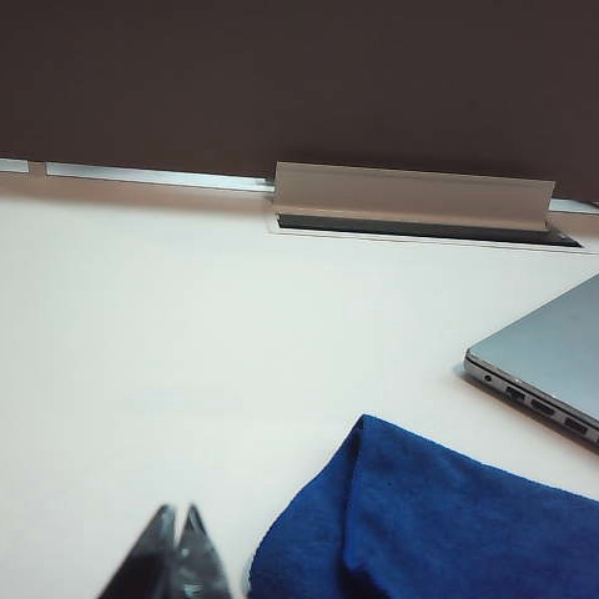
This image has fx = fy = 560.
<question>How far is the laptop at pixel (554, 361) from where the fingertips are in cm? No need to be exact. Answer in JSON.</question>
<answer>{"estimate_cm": 40}</answer>
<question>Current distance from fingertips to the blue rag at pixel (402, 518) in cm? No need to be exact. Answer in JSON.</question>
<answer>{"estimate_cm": 22}</answer>
